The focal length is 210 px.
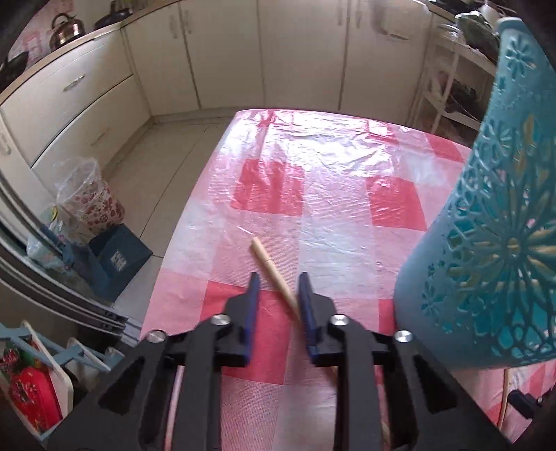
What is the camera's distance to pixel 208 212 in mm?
160

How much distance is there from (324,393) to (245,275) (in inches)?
3.61

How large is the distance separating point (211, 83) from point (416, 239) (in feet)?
3.682

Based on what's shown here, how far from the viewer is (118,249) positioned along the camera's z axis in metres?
0.620

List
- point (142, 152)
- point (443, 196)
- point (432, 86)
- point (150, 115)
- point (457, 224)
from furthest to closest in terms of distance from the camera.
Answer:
point (150, 115), point (142, 152), point (432, 86), point (443, 196), point (457, 224)

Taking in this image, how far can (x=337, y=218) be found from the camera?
160mm

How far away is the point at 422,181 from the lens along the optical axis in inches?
7.23

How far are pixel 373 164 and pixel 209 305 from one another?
0.634 ft

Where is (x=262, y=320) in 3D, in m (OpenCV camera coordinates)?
(-0.009, 0.058, 0.121)

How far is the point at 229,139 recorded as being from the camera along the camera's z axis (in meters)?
0.211

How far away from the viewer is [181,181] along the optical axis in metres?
0.808

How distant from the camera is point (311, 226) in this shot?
157 mm

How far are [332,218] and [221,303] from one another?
101 mm

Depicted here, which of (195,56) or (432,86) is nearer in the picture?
(432,86)

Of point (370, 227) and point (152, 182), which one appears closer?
point (370, 227)

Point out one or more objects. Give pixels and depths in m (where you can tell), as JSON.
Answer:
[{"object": "blue box", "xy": [118, 249], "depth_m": 0.620}, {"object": "lined waste bin", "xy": [88, 197]}]

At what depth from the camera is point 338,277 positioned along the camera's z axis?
0.443ft

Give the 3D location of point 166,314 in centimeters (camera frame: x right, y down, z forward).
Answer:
(-7.2, 5.8, 11.8)
